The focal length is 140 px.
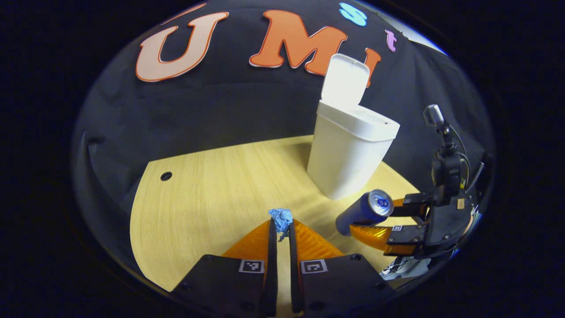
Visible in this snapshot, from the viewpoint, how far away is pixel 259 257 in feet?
0.22

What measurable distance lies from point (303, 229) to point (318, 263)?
0.174 feet

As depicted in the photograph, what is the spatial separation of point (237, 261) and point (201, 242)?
25.6 centimetres

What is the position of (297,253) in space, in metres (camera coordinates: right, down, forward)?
(0.010, 0.069, 0.074)

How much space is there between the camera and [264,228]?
111mm

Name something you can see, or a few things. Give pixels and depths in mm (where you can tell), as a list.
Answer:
- can (364, 211)
- small blue crumpled paper (281, 218): 124 mm
- white garbage bin (347, 155)
- wooden table (212, 194)

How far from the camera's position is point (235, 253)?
0.227 ft

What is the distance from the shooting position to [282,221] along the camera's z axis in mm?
122

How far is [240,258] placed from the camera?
65 mm

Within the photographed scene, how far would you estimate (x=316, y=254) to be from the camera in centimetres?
7.1

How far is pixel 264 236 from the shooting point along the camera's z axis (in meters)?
0.10

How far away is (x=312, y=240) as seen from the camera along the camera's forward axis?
0.09 m

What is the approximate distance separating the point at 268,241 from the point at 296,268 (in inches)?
1.31

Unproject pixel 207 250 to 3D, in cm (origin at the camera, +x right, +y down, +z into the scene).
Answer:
(-15.5, 20.9, 20.7)
